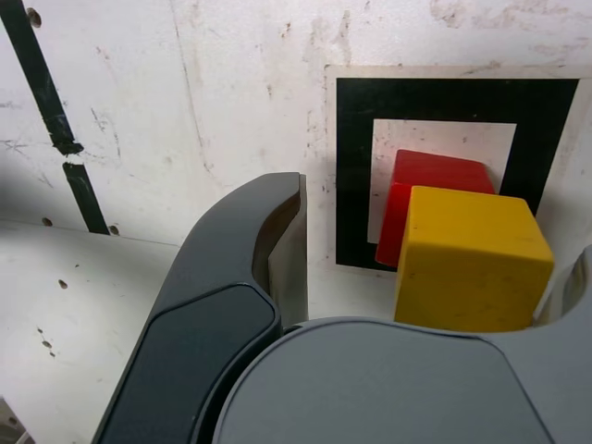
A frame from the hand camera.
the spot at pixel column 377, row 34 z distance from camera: 6.0 inches
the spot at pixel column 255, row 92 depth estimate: 7.1 inches
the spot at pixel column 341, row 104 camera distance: 6.8 inches
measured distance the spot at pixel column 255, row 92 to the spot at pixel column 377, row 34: 2.5 inches
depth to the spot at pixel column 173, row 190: 9.0 inches
